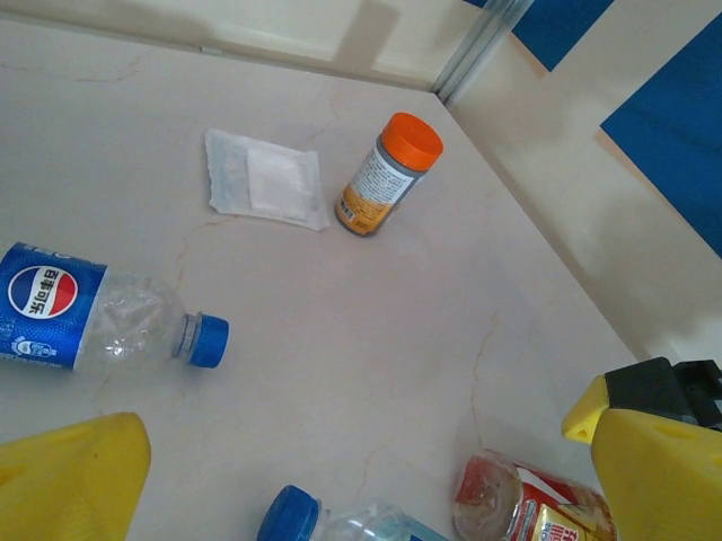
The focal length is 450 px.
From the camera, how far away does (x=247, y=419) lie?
0.896 feet

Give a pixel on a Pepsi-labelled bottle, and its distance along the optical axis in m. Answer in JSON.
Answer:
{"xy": [79, 321], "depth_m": 0.209}

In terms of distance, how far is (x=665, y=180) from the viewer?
0.550m

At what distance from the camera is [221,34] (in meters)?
0.506

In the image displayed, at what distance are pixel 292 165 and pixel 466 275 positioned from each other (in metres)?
0.211

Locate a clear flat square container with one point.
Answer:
(265, 180)

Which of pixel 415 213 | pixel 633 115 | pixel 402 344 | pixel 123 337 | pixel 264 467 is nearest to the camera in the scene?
pixel 123 337

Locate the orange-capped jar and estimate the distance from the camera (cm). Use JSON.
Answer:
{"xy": [389, 175], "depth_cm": 36.8}

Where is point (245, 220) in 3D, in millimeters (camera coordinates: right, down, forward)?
(-96, -41, 365)

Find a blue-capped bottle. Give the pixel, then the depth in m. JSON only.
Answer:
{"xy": [327, 524], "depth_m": 0.220}

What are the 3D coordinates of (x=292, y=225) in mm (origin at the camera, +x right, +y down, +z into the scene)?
(-60, -38, 388)

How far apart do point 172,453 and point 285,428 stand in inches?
2.69

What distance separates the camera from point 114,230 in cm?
30.4

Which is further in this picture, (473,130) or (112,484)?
(473,130)

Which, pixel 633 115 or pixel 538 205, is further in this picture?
pixel 538 205

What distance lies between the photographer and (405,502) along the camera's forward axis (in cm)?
29.1

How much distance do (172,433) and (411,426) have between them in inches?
6.52

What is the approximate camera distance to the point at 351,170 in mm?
477

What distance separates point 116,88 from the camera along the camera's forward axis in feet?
1.256

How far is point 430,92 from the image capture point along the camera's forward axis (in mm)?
762
